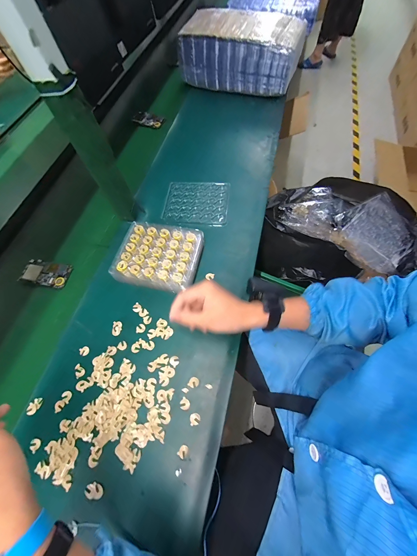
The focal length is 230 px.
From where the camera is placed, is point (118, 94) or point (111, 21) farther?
point (118, 94)

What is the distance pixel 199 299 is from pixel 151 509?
32.0 cm

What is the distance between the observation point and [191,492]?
1.117ft

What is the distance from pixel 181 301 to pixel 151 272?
123mm

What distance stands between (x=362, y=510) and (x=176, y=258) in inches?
16.74

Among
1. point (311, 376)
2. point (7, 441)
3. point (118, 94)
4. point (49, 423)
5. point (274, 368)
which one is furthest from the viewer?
point (118, 94)

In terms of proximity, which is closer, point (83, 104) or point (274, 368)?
point (83, 104)

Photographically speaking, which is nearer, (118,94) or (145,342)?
(145,342)

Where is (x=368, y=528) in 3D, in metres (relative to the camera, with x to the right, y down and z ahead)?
(0.135, 0.212, 0.192)

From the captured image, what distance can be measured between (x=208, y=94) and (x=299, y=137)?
2.967 feet

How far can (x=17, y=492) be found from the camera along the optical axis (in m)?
0.229

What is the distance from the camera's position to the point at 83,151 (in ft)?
1.306

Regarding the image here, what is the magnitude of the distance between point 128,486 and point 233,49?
1.112 metres

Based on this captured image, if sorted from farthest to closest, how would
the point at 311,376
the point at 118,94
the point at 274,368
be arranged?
the point at 118,94 > the point at 274,368 > the point at 311,376

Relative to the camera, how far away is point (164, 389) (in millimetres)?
409

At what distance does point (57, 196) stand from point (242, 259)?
62.0 centimetres

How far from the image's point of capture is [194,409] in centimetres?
39.1

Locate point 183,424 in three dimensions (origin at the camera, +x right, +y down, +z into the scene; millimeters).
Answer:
(-42, 247, 383)

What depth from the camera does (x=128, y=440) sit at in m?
0.375

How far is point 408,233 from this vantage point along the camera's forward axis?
62.8 centimetres

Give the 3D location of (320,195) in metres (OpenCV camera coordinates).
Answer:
(0.359, -0.264, 0.730)

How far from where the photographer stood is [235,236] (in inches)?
21.51

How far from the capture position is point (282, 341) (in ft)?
1.788
